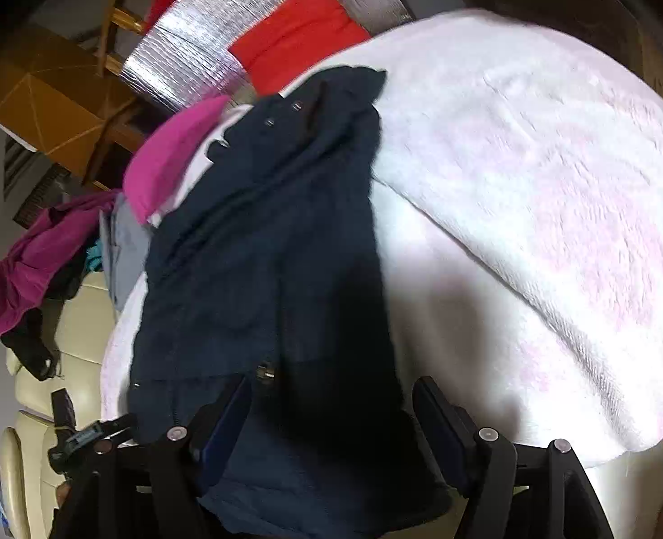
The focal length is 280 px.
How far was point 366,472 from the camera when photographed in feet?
0.39

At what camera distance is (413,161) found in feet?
0.63

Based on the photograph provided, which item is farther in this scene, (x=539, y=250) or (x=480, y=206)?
(x=480, y=206)

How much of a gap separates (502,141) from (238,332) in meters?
0.25

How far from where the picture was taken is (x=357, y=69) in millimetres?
288

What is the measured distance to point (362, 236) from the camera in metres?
0.18

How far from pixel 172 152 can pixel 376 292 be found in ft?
2.27

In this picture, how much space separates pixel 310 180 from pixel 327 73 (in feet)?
0.76

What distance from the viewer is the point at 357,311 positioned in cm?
15.8

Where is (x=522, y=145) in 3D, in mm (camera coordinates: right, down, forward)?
(128, -89, 142)

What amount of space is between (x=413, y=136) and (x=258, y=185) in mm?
159

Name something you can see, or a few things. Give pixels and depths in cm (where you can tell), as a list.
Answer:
- red cushion (298, 39)
- magenta pillow (167, 161): 59.4 cm
- silver quilted panel (180, 62)
- cream sofa (76, 320)

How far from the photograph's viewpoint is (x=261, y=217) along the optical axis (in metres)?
0.25

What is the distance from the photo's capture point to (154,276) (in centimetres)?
40.3

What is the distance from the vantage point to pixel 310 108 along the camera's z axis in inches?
9.90

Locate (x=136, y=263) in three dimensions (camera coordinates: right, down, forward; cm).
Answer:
(-59.9, -3.6, 70.9)

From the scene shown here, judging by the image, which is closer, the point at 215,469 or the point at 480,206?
the point at 215,469

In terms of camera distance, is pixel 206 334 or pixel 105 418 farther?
pixel 105 418
